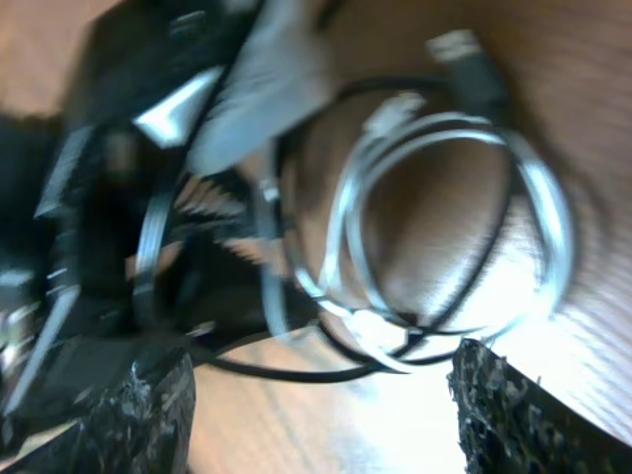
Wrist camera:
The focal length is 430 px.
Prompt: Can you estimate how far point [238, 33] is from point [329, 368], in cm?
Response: 17 cm

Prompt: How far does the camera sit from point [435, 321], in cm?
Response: 17 cm

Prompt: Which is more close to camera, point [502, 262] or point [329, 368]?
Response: Point [502, 262]

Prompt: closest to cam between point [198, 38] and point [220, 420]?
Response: Point [198, 38]

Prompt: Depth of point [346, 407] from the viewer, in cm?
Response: 21 cm

